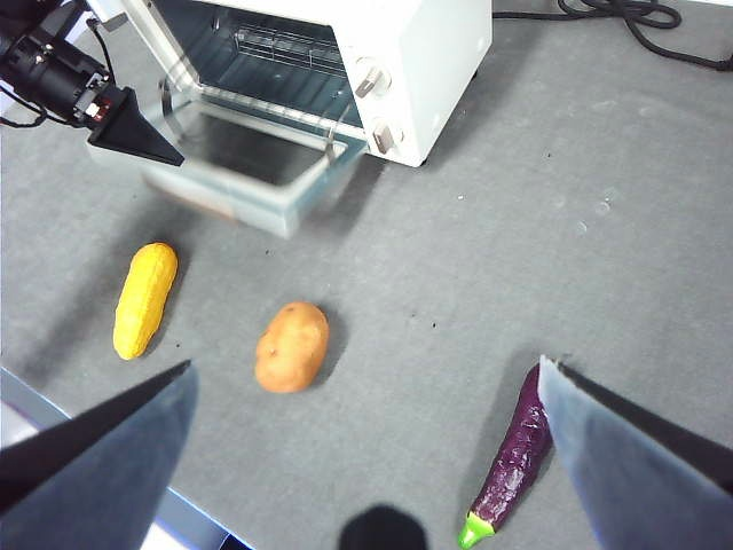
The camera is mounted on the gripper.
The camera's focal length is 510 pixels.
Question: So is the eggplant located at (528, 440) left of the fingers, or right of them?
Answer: Right for the eggplant located at (528, 440).

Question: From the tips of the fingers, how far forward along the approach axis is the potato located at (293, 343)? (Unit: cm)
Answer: Approx. 30.8 centimetres.

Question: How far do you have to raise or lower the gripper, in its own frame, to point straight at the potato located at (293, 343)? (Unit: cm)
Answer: Move 16.1 centimetres down.

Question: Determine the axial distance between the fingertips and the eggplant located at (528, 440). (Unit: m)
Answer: Roughly 0.229 metres.

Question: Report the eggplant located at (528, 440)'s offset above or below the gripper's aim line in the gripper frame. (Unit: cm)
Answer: It's 20.7 centimetres down.

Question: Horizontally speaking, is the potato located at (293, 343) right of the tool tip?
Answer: no

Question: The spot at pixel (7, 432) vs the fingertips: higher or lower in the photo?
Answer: In the photo, the spot at pixel (7, 432) appears lower than the fingertips.

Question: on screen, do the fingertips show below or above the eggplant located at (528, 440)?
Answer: The fingertips appear above the eggplant located at (528, 440) in the image.

